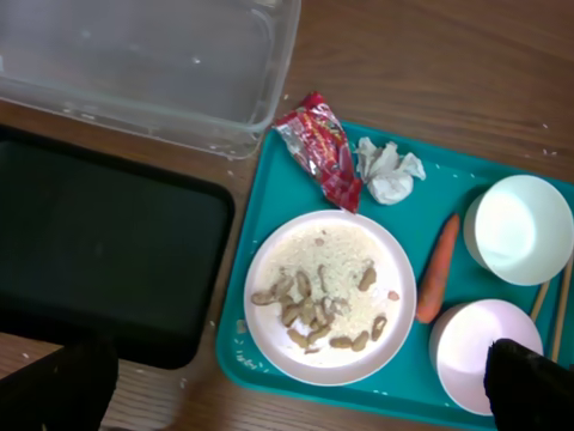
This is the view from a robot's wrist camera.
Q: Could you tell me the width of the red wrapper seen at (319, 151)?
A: 5.6 centimeters
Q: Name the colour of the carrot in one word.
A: Orange
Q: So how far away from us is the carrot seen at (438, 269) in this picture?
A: 42.9 centimeters
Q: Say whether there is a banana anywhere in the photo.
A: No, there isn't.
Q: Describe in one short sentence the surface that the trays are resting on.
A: The trays are resting on a brown wooden surface.
